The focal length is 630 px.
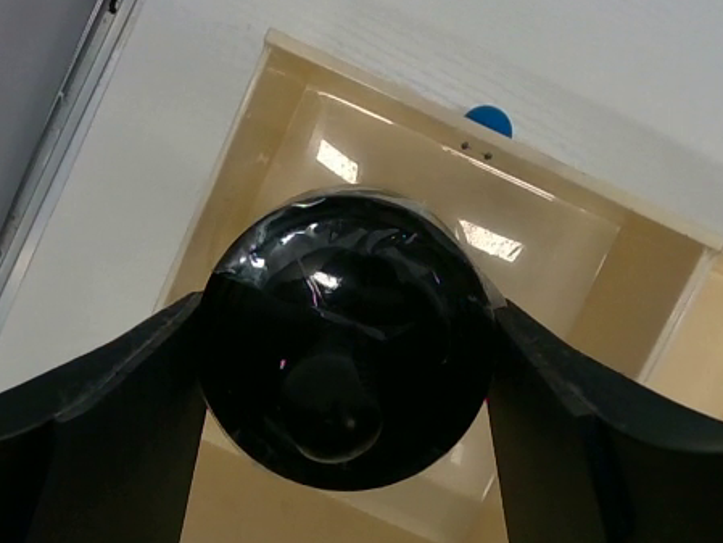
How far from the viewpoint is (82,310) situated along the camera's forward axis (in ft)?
0.911

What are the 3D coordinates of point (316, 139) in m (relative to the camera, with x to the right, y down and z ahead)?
(-0.018, -0.054, 0.256)

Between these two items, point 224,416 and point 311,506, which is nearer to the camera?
point 224,416

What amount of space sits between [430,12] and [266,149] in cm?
8.8

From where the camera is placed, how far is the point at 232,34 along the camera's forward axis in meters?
0.256

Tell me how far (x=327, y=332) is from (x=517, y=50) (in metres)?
0.183

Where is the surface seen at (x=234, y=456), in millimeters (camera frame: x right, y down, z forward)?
(-55, 80, 278)

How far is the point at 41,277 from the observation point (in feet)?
0.908

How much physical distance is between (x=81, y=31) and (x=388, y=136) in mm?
162

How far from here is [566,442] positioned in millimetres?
81

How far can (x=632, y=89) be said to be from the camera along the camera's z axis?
0.250 m

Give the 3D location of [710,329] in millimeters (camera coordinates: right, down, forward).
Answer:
(147, 24, 261)

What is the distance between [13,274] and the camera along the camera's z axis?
28.8 cm

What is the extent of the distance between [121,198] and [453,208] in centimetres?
14.1

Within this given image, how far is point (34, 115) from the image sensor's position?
0.293 m

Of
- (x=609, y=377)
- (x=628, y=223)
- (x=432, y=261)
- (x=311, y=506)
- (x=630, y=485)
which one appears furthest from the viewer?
(x=311, y=506)

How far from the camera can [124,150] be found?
266 mm

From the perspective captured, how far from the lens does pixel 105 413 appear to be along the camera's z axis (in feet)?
0.302

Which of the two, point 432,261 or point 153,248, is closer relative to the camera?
point 432,261

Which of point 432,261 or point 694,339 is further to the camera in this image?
point 694,339

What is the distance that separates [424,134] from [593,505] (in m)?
0.199

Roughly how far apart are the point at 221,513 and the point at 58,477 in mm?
172

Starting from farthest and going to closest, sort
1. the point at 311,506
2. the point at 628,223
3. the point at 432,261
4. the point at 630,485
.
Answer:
1. the point at 311,506
2. the point at 628,223
3. the point at 432,261
4. the point at 630,485
